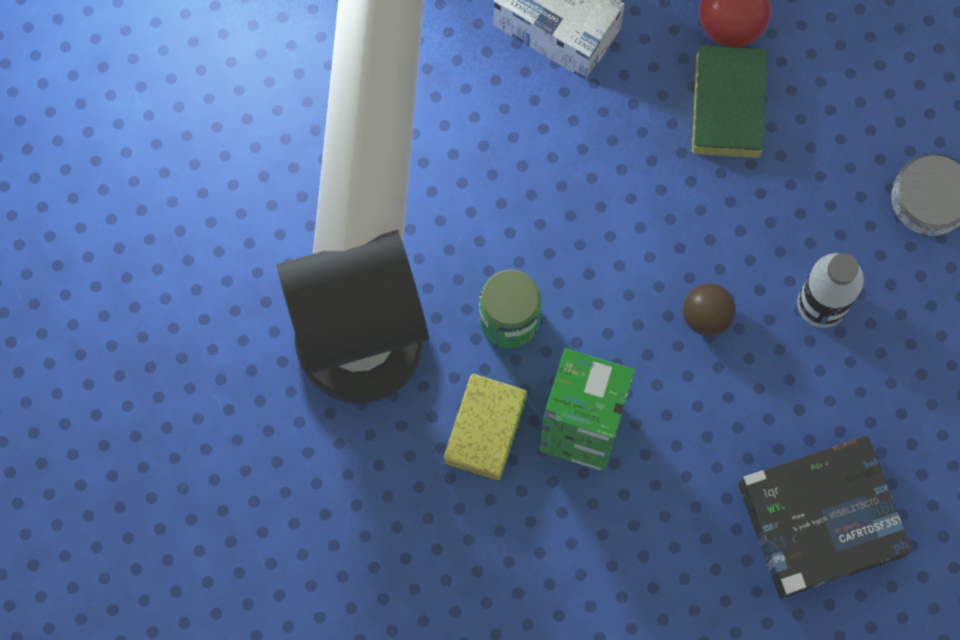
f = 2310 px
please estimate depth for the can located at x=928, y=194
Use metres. roughly 2.47 m
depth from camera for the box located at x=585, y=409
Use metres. roughly 2.25 m
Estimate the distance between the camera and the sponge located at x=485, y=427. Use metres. roughly 2.41 m
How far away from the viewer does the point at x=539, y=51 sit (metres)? roughly 2.54 m
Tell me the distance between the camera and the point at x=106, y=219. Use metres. roughly 2.50 m
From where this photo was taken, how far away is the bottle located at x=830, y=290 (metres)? roughly 2.35 m
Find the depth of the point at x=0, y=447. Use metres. roughly 2.45 m
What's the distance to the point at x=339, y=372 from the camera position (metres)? roughly 2.43 m
